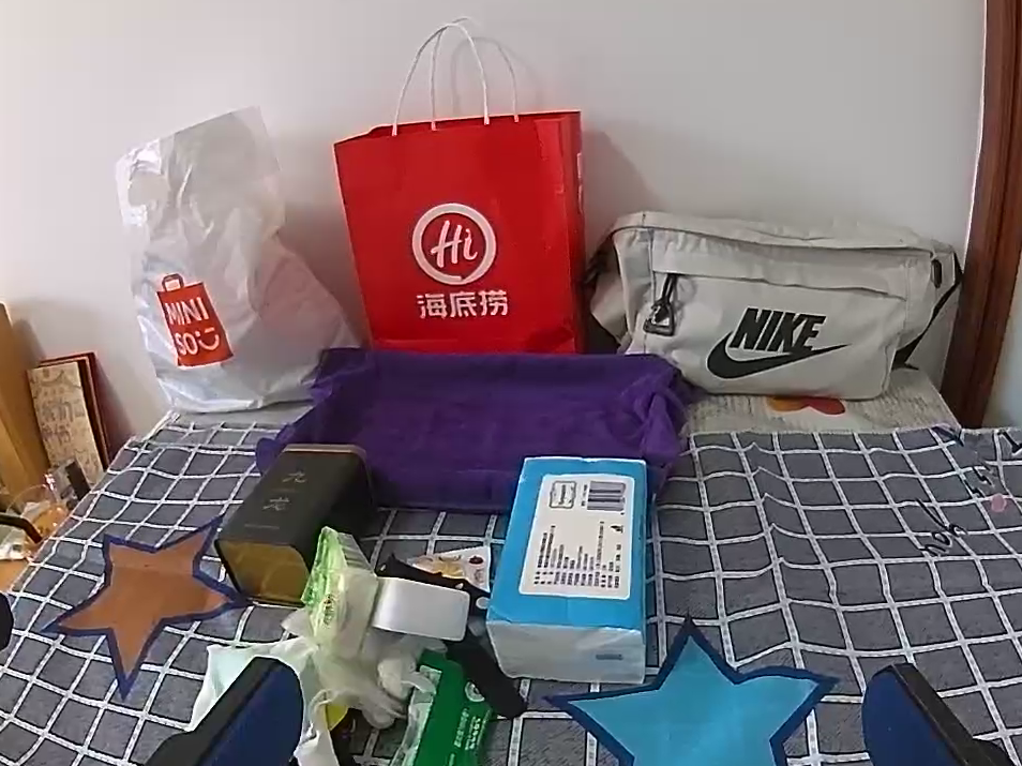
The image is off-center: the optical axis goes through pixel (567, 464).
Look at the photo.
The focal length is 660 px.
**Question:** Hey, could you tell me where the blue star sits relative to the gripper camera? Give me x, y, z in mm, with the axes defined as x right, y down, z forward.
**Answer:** (68, 147, 350)

